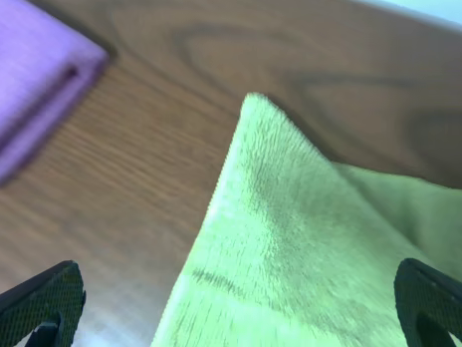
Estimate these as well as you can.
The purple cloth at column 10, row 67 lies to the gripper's left.
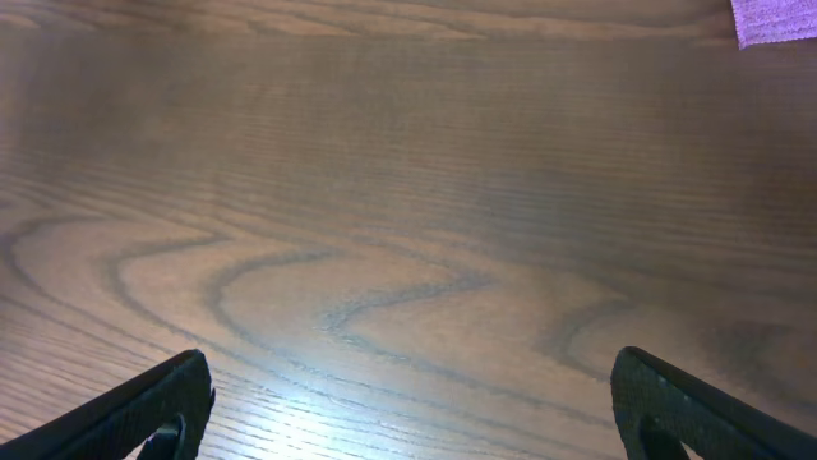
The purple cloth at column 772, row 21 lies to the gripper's right.
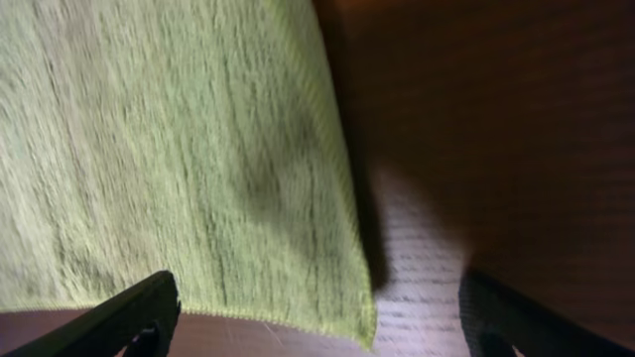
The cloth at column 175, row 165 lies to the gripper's left.
